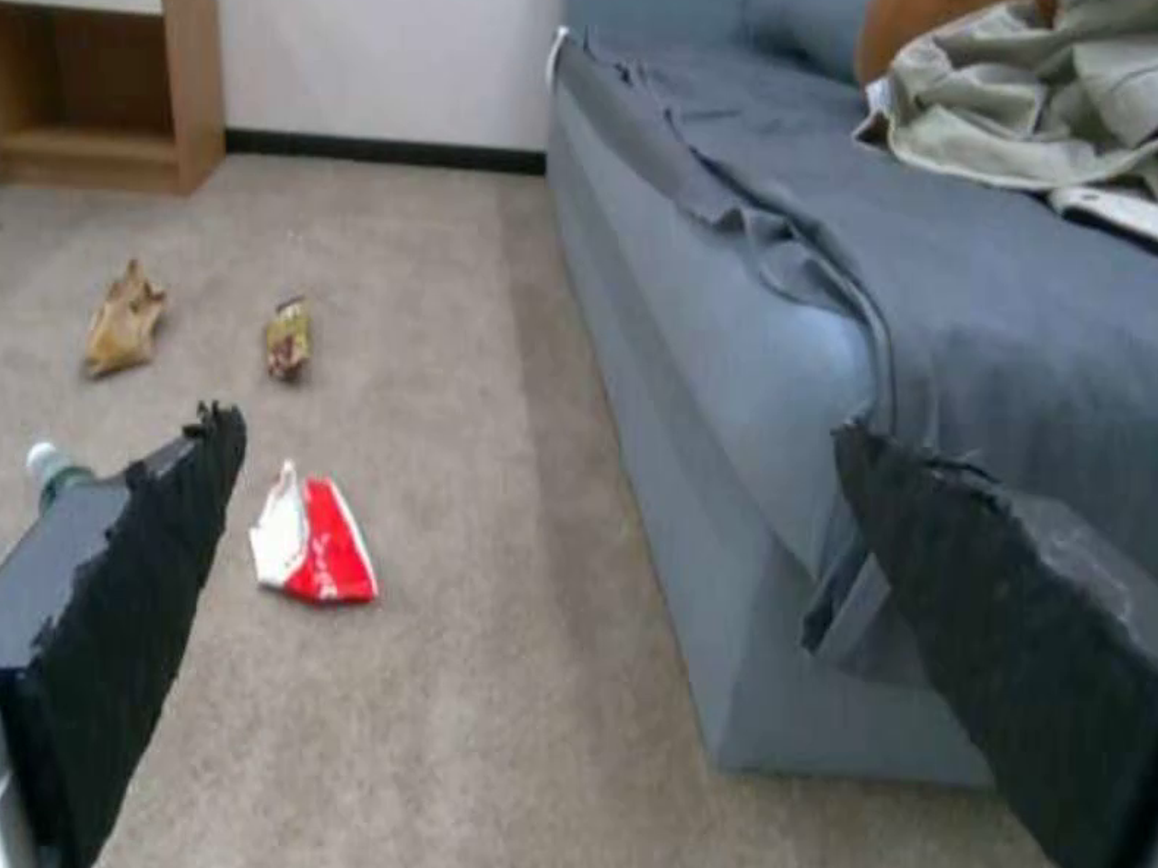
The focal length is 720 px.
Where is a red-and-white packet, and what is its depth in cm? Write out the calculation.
Pixel: (310, 547)
Opposite edges: (259, 515), (373, 567)
Apparent size = √((373 - 259)² + (567 - 515)²) = 125 px
Actual size ≈ 12.9 cm
Depth = focal length · actual size / apparent size = 720 · 12.9 / 125 = 74.3 cm
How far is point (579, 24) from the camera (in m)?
1.563
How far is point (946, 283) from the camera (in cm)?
44.0
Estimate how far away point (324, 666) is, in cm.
62.5
